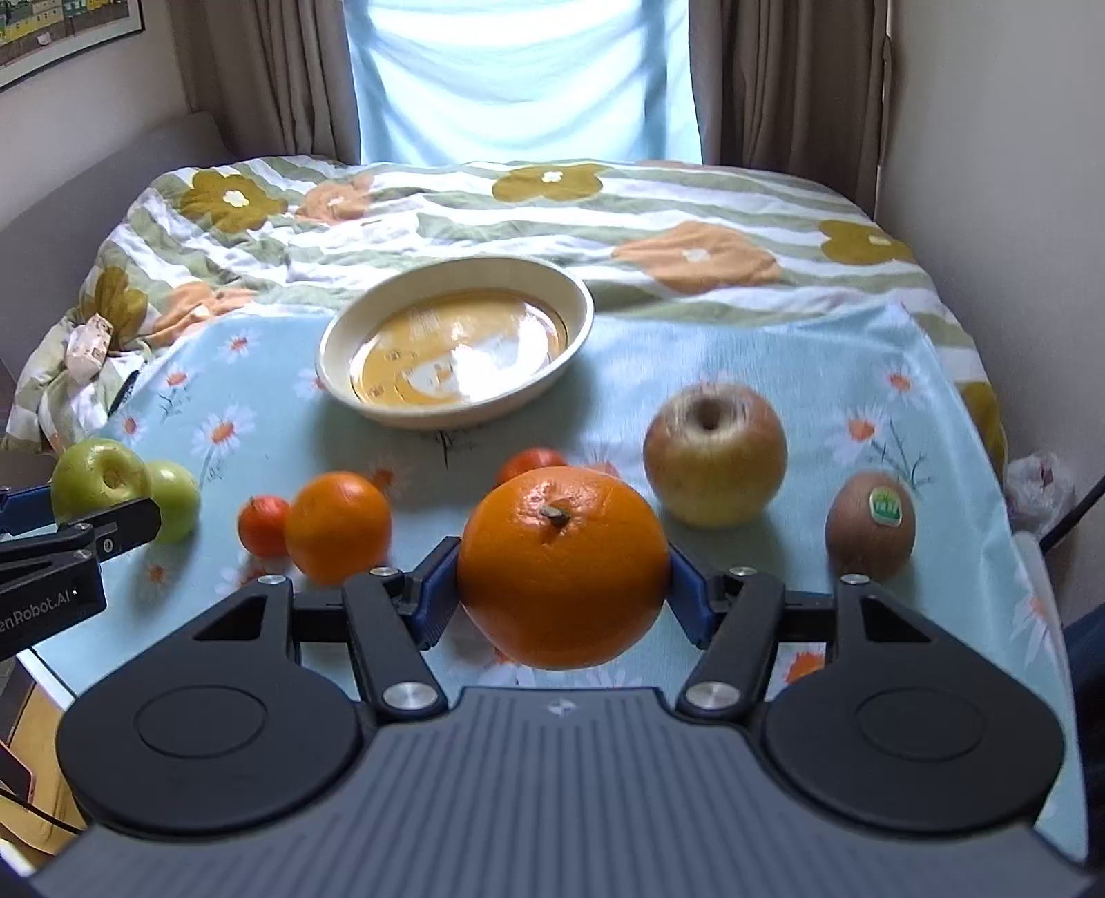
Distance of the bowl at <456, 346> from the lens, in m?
0.380 metres
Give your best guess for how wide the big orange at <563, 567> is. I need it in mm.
50 millimetres
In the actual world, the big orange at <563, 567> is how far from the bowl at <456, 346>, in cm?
29.6 centimetres
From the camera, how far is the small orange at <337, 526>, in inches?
8.9 inches
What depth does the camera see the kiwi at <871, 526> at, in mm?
211 millimetres
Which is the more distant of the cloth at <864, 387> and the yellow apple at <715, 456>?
The cloth
